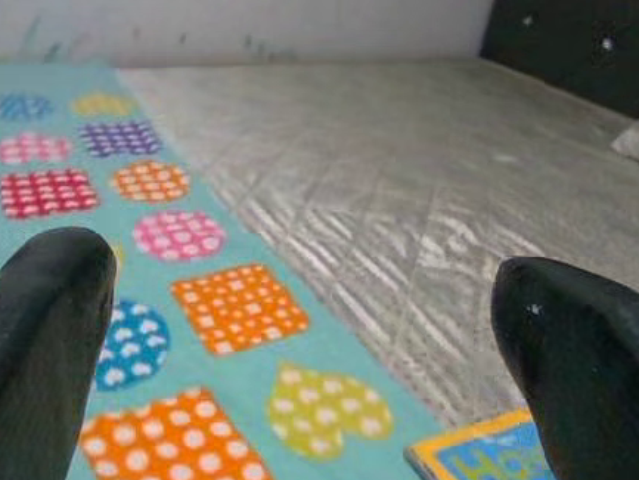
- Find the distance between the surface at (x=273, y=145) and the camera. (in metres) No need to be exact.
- 1.09 metres
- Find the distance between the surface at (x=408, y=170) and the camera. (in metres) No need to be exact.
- 1.08 metres
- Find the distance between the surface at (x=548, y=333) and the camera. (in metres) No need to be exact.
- 0.09 metres
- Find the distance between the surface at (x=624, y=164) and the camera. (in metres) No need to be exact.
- 1.31 metres
